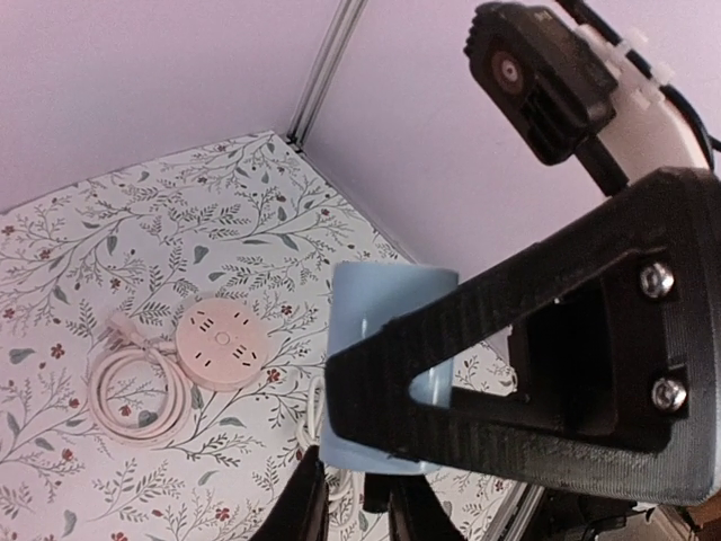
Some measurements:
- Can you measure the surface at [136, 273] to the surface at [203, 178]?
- 20.1 cm.
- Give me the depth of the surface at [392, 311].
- 7.4 cm.
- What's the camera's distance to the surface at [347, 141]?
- 69.3 cm.
